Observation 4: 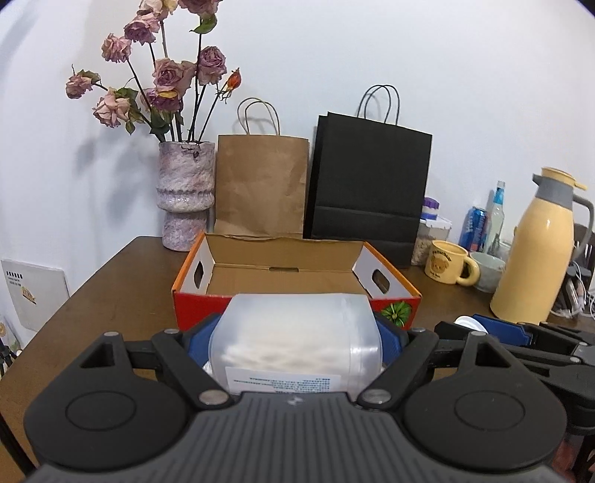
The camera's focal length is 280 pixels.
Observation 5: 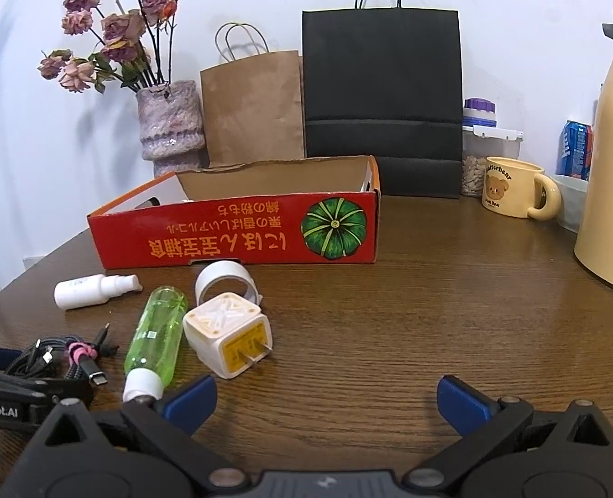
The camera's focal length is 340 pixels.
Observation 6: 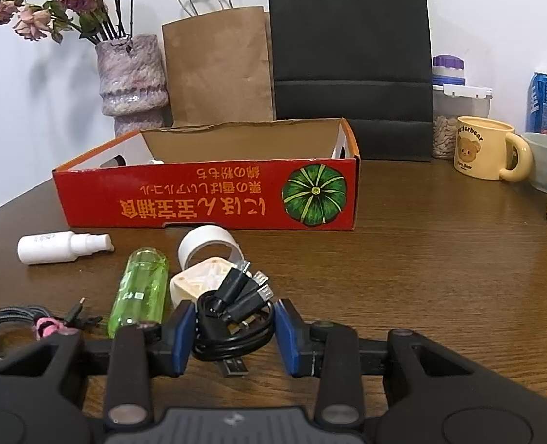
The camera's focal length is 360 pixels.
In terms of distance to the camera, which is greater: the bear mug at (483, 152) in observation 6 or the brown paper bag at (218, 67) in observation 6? brown paper bag
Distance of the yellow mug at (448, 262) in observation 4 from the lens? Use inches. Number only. 22.2
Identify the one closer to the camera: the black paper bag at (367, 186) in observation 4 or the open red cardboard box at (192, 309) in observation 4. open red cardboard box
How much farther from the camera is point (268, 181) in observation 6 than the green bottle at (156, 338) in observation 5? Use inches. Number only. 5.2
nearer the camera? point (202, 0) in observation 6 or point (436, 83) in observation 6 point (436, 83) in observation 6
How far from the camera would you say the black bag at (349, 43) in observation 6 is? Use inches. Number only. 19.7
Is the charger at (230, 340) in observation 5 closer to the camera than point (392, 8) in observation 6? yes
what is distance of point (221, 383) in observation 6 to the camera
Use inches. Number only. 7.2
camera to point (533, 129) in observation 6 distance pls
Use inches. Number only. 22.0
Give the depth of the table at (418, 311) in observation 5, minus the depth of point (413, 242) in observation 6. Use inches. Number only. -2.8
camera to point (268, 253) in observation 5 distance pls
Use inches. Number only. 13.0
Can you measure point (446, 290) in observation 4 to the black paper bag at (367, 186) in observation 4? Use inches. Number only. 11.4
